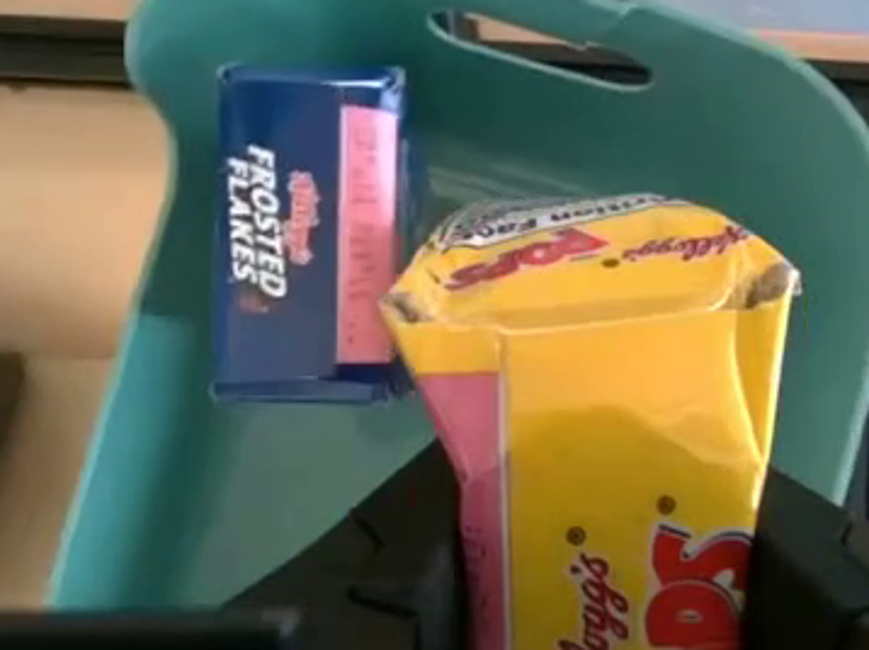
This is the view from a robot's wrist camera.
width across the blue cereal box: 4cm.
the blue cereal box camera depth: 17cm.
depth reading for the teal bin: 26cm.
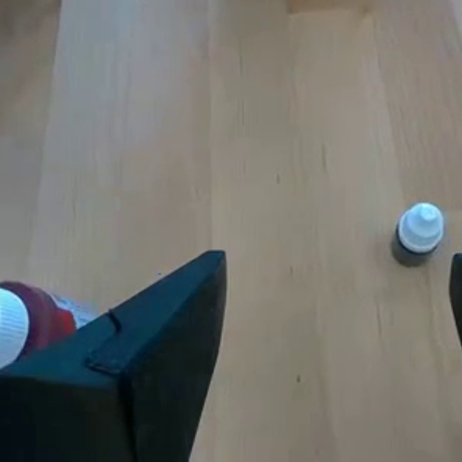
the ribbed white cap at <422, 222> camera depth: 20cm.
